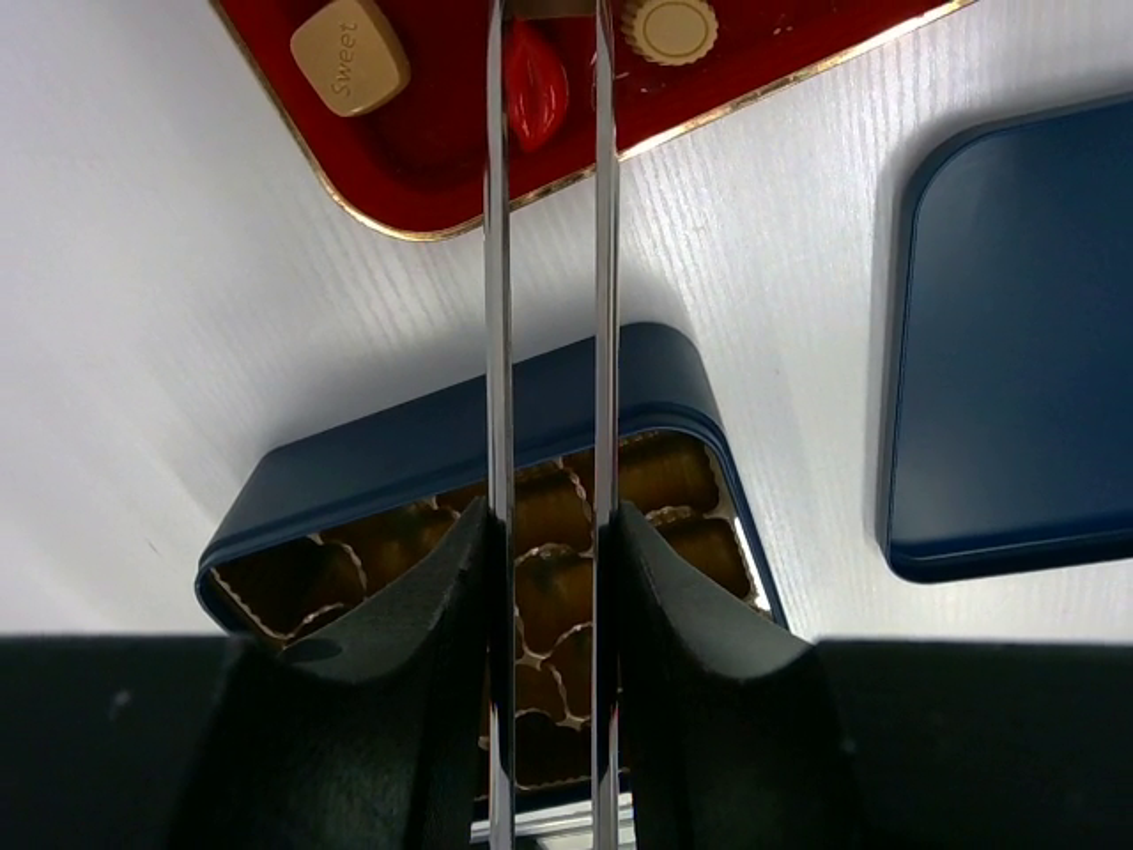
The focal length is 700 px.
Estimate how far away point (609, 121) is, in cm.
14.0
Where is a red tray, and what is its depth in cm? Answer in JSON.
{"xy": [402, 167], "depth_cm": 20.7}
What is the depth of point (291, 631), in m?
0.26
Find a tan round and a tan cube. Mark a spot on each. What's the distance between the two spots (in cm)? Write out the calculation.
Tan round: pixel (666, 30), depth ≈ 17.2 cm
Tan cube: pixel (347, 52), depth ≈ 18.0 cm
Gap across the image ≈ 8.2 cm
Depth gap = 18.0 - 17.2 = 0.8 cm
Straight-line distance = √(gap across the image² + depth gap²) = √(8.2² + 0.8²) = 8.2 cm
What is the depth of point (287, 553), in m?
0.27
